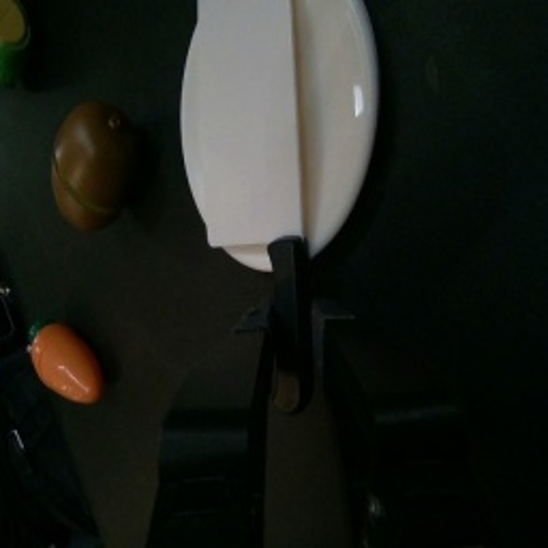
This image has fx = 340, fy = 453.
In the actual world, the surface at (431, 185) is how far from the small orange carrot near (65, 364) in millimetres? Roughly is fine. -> 261 millimetres
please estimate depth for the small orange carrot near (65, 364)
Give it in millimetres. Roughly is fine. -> 250 millimetres
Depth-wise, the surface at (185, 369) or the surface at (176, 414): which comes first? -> the surface at (176, 414)
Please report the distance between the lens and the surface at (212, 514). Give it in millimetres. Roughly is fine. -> 66 millimetres
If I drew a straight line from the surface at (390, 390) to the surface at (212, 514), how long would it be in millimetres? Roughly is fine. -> 43 millimetres
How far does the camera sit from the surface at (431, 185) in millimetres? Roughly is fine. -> 126 millimetres
